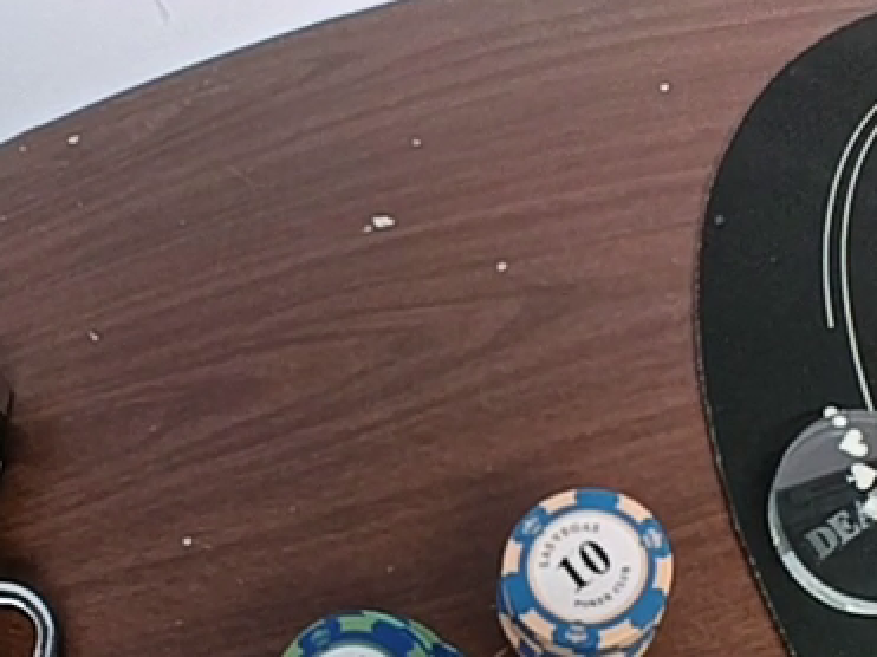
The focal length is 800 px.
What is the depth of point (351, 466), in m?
0.251
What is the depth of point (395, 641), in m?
0.173
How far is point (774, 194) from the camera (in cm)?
27.8
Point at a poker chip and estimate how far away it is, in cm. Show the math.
Pixel: (589, 561)
Opposite edges: (499, 587), (670, 587)
Size in pixels = 670 - 499 = 171 px
Actual size ≈ 4.0 cm
Depth = focal length × actual size / size in pixels = 800 × 4.0 / 171 = 18.7 cm
